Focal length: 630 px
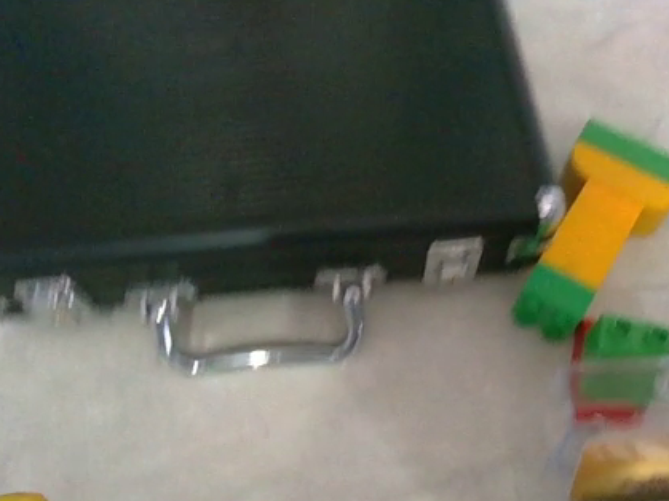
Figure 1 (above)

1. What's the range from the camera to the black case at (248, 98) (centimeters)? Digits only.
31.9
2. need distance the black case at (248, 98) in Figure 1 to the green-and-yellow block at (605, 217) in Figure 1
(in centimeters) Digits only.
19.1
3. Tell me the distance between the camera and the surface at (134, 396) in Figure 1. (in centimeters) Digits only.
31.9
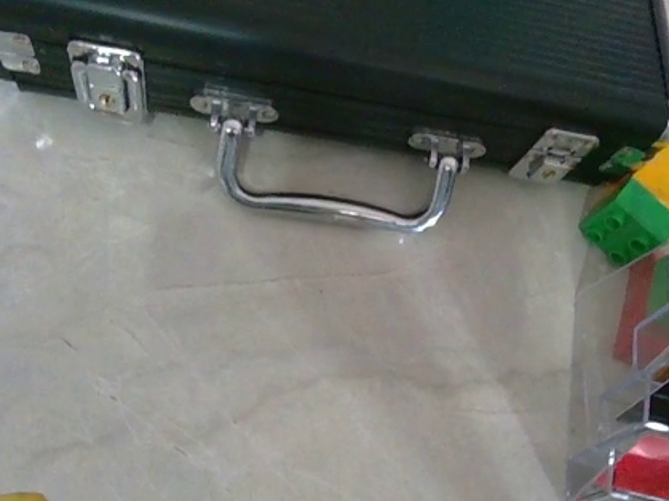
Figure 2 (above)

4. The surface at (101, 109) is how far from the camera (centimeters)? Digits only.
26.5
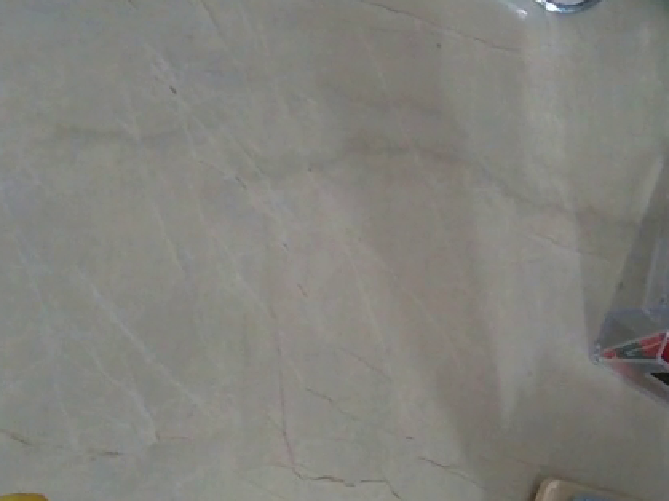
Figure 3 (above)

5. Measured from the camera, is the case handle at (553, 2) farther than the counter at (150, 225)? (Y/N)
Y.
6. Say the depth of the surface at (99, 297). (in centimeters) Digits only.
17.8
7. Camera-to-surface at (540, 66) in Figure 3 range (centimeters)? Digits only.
24.2
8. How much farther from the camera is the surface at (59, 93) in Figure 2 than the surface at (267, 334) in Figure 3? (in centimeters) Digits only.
6.8
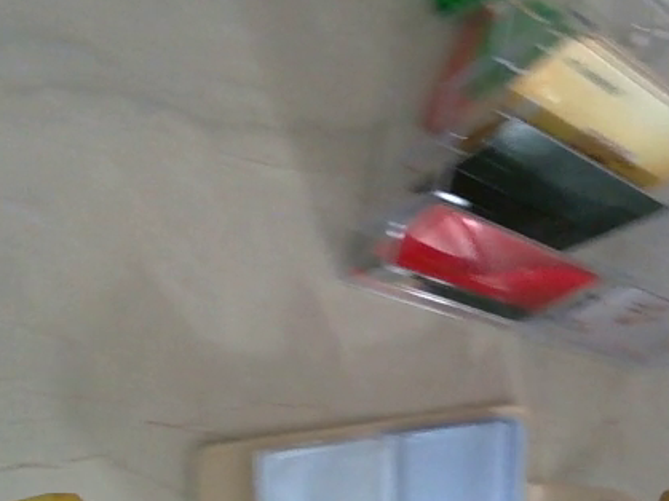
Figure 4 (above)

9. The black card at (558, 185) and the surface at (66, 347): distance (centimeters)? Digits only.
17.5
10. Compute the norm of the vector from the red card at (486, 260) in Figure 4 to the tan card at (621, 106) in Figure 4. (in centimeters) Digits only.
7.1
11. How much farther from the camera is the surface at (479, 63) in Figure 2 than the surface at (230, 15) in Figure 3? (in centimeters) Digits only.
6.3
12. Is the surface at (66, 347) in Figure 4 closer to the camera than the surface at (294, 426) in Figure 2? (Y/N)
Y.
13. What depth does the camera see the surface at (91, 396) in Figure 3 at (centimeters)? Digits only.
17.7
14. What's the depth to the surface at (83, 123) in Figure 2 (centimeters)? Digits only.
28.1
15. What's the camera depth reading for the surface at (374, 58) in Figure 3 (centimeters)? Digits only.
21.2
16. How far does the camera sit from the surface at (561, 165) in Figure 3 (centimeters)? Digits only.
24.8
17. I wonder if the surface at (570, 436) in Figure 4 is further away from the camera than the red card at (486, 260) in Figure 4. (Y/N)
Y.
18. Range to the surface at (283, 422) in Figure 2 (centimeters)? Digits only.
24.9
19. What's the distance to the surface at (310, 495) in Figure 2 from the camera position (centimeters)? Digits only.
24.0
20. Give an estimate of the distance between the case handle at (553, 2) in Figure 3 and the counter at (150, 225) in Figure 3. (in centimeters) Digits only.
16.6
